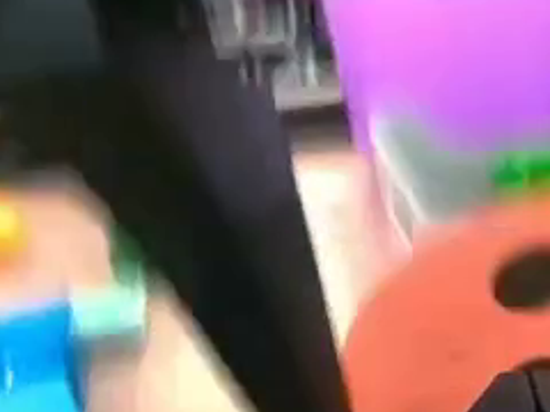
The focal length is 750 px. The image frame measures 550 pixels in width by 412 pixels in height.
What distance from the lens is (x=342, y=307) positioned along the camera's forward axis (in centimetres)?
27.0

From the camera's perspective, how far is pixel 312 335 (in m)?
0.11

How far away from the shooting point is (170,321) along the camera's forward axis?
0.930 ft

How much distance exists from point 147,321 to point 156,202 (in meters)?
0.20

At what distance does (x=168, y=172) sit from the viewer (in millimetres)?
90

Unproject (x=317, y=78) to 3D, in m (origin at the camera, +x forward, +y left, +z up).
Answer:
(0.493, -0.029, 0.081)

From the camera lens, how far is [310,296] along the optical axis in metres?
0.11

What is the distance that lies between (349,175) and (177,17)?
0.27m

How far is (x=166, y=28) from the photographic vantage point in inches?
3.70

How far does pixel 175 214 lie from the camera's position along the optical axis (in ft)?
0.30

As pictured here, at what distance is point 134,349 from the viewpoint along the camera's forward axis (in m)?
0.27

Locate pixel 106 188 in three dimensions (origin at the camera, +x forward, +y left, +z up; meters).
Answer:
(0.092, 0.018, 0.002)

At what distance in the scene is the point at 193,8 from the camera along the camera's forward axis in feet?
0.34

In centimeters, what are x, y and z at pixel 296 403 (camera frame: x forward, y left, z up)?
(10.0, -0.3, -2.7)

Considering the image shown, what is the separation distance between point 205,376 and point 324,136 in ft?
0.63
